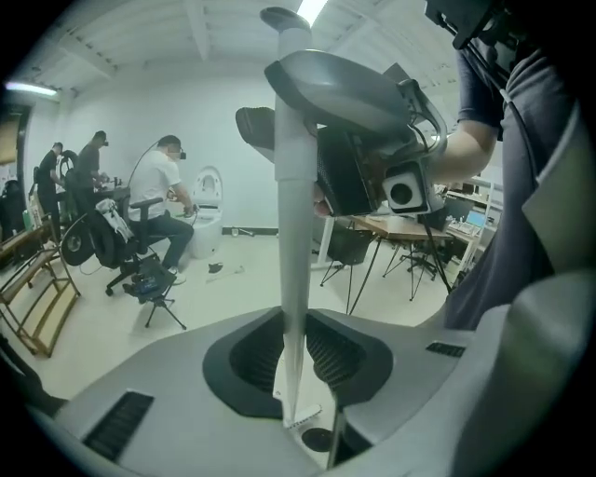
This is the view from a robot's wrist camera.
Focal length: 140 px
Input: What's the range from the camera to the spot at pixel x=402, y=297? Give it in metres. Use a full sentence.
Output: The camera sees the spot at pixel x=402, y=297 at a depth of 1.189 m.
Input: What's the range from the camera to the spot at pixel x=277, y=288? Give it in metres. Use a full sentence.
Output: The camera sees the spot at pixel x=277, y=288 at a depth of 1.194 m.
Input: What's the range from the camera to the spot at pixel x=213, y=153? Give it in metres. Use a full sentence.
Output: The camera sees the spot at pixel x=213, y=153 at a depth of 1.607 m.
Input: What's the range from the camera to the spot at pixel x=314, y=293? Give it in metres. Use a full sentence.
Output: The camera sees the spot at pixel x=314, y=293 at a depth of 1.180 m.
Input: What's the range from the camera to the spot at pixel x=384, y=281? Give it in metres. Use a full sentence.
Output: The camera sees the spot at pixel x=384, y=281 at a depth of 1.431 m.
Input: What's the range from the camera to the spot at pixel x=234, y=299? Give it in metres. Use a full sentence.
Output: The camera sees the spot at pixel x=234, y=299 at a depth of 0.995 m.
